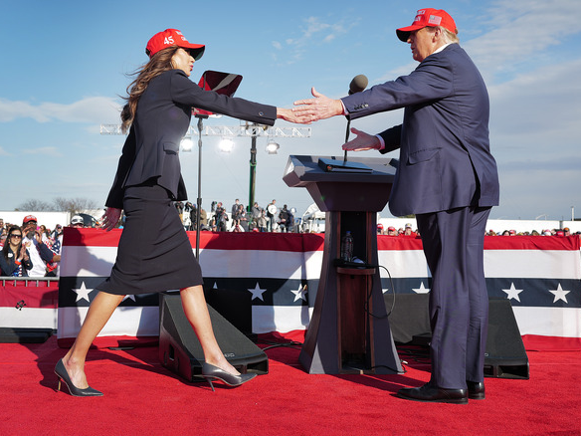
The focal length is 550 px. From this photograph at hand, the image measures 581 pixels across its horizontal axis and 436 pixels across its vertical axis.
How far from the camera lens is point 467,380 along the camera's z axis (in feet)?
8.94

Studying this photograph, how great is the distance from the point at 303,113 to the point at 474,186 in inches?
35.1

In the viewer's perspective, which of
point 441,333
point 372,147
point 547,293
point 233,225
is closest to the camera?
point 441,333

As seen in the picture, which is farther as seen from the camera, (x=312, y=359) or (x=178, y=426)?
(x=312, y=359)

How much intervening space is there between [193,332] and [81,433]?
1.17 m

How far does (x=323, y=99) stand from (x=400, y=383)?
1.63 meters

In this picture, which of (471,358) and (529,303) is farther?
(529,303)

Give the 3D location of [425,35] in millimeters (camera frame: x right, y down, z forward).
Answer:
(682, -924, 2721)

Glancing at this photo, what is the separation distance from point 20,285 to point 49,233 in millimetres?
14505

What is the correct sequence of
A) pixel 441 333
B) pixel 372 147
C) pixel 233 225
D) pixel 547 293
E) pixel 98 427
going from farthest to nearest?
pixel 233 225 → pixel 547 293 → pixel 372 147 → pixel 441 333 → pixel 98 427

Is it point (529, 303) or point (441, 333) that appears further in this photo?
point (529, 303)

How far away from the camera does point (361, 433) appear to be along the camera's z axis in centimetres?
213

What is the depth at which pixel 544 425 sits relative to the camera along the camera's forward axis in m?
2.24

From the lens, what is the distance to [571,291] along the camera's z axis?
455 cm

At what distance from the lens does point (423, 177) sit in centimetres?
261

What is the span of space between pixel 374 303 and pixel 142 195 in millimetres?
1522

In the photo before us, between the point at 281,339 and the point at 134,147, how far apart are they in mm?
2255

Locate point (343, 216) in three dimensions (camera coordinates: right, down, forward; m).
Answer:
(0.34, -0.01, 3.49)

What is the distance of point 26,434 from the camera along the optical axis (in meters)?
2.13

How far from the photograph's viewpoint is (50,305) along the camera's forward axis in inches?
203

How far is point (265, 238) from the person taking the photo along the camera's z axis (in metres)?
4.84

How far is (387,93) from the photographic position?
8.27ft

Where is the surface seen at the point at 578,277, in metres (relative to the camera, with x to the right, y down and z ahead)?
(2.49, 0.51, 4.56)
